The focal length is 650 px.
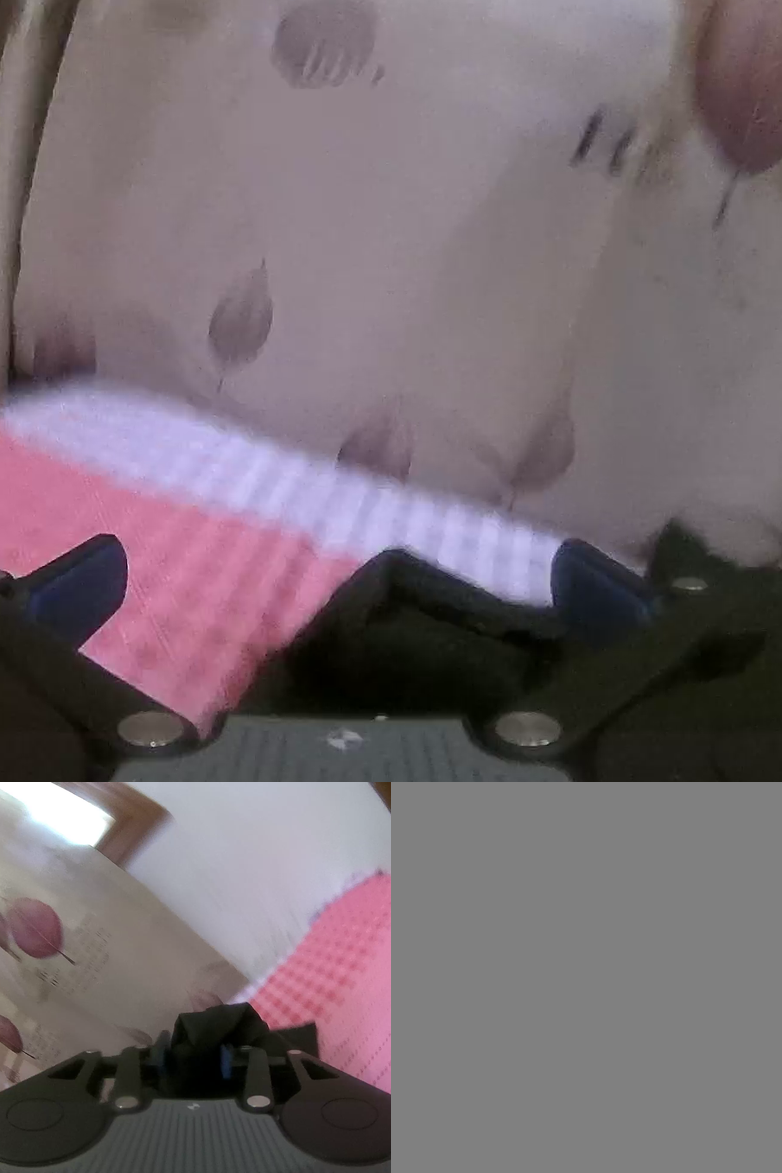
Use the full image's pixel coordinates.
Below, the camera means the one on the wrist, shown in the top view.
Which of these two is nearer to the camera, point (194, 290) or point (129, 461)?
point (129, 461)

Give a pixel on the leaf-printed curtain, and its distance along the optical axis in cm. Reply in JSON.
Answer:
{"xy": [438, 245], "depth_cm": 44.9}

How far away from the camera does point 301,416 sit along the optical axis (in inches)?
20.47

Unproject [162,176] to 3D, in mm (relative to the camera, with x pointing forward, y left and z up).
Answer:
(451, 172, 164)

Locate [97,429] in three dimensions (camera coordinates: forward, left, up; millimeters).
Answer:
(463, 226, -30)

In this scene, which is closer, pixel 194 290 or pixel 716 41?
pixel 716 41

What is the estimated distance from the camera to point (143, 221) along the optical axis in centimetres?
46.6

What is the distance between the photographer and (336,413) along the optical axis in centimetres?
51.2

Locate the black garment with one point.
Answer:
(420, 625)

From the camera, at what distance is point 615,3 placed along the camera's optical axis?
0.358 meters

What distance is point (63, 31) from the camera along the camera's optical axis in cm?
38.0

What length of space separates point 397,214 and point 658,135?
192 mm

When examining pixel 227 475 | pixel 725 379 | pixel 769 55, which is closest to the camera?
pixel 769 55

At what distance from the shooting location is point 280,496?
0.447 m

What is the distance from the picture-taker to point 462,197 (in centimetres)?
43.4

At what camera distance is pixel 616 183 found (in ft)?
1.327

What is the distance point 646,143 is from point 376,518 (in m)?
0.322

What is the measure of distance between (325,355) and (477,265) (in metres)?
0.138
